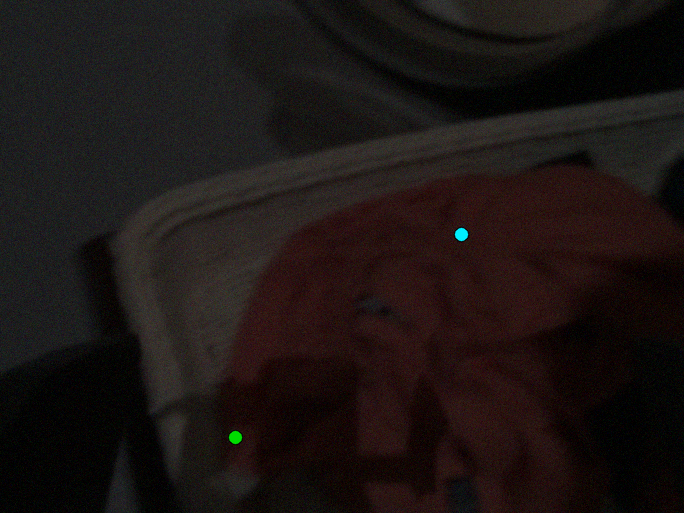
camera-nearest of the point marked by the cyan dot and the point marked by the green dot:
point marked by the green dot
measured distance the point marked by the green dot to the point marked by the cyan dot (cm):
13
